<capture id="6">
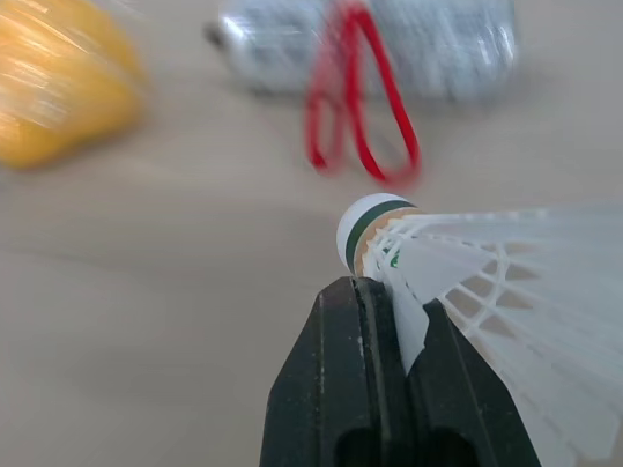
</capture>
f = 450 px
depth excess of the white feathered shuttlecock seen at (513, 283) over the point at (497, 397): 5.1 cm.
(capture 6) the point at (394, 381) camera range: 6.1 cm.
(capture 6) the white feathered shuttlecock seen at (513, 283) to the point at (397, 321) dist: 5.4 cm.
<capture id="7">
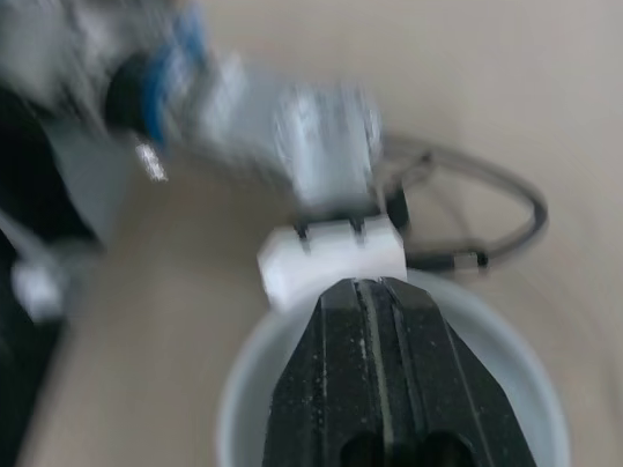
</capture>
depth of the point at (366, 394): 5.8 cm.
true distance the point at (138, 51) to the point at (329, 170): 11.9 cm.
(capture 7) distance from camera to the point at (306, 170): 21.1 cm.
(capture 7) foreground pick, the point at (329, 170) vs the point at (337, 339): The point at (337, 339).
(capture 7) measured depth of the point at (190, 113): 23.0 cm.
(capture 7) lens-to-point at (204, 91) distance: 23.2 cm.
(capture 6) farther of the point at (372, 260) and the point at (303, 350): The point at (372, 260).
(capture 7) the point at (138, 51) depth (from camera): 23.6 cm.
